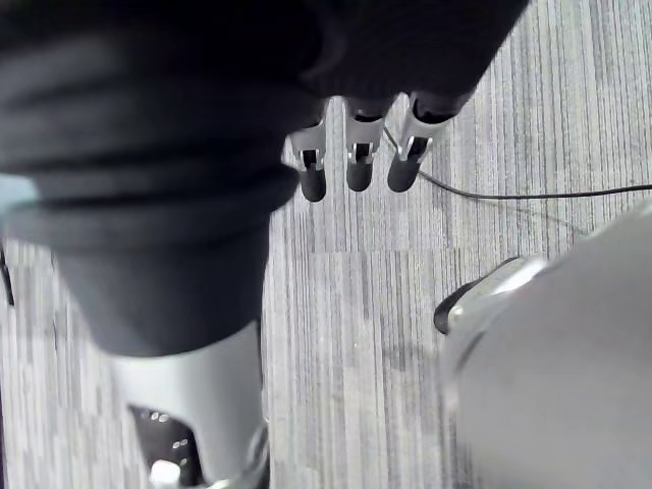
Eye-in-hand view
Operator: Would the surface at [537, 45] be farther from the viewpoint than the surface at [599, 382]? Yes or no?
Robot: yes
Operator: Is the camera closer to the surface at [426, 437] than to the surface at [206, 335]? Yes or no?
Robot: no
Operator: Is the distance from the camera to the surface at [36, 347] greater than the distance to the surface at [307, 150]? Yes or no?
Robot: yes
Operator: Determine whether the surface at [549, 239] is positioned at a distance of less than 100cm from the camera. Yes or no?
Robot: yes
